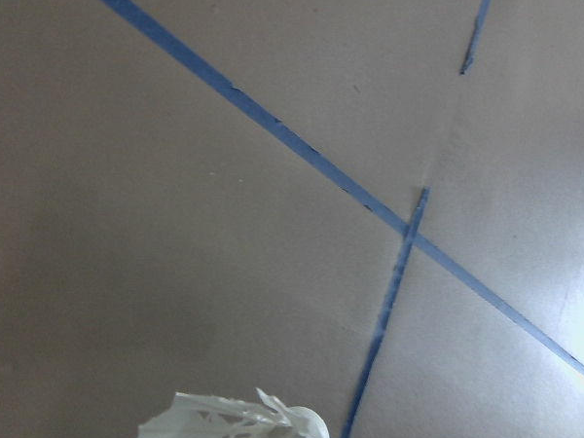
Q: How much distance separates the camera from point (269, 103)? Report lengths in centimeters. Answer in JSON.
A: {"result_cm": 26.5}
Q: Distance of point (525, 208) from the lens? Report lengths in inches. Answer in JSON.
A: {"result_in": 17.4}
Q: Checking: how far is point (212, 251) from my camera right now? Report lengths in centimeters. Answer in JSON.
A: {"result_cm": 23.9}
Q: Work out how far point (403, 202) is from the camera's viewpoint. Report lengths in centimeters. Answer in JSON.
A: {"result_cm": 33.3}
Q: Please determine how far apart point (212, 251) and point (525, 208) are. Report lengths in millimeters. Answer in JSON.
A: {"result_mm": 334}
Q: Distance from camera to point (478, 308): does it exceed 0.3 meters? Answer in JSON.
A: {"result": true}
